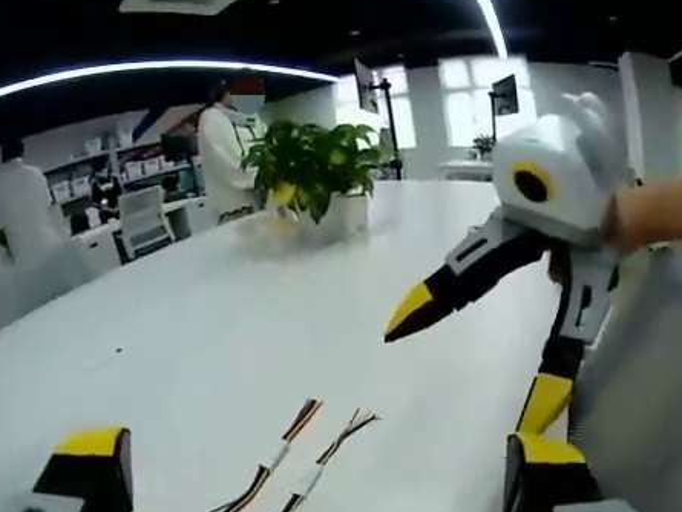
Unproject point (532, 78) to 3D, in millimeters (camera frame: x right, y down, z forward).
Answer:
(3299, -3112, 4233)

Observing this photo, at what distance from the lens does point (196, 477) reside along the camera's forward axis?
8.44 inches

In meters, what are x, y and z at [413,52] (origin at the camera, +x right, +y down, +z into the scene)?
(1.364, -3.791, 5.053)

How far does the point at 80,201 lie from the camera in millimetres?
4155

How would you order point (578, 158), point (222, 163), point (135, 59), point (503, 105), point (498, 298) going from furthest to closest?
point (135, 59)
point (503, 105)
point (222, 163)
point (498, 298)
point (578, 158)

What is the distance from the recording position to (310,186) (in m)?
0.75

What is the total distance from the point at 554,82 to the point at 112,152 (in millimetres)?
7848

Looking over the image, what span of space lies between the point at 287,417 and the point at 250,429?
0.128ft

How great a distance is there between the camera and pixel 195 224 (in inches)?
126.84

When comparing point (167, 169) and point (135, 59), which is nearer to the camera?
point (135, 59)

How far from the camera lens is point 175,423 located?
0.28 metres

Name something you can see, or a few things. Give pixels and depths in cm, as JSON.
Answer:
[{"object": "white table", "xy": [144, 350], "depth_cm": 42.7}, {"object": "potted plant", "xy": [313, 166], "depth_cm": 74.8}]

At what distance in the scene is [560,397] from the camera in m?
0.13

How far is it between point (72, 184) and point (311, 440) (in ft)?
19.84

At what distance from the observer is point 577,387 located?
255 millimetres

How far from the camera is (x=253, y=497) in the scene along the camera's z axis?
0.650ft

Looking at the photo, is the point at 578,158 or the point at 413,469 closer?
the point at 578,158

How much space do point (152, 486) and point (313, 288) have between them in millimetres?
427
